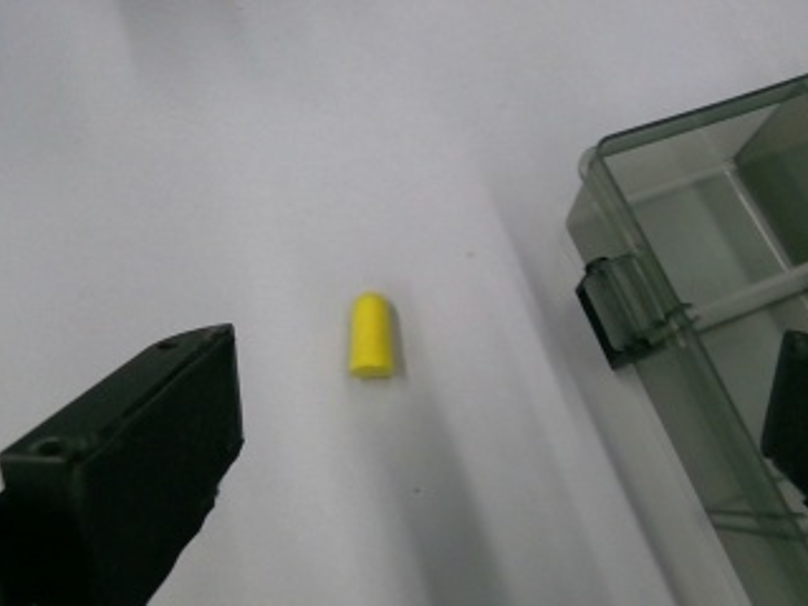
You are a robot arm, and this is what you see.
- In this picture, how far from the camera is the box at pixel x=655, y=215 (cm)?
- That's 17.9 cm.
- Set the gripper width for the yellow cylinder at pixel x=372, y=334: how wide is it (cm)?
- About 1.1 cm.
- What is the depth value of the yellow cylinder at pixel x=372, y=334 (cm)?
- Roughly 15.6 cm from the viewpoint.
